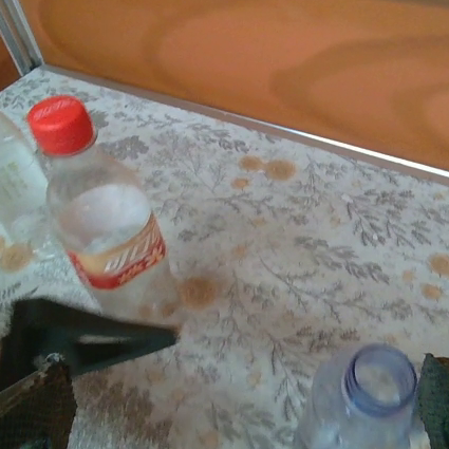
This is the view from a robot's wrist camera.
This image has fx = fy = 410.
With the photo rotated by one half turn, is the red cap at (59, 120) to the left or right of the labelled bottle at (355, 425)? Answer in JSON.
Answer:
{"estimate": "right"}
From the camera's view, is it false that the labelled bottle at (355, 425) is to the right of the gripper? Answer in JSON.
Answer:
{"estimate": "no"}
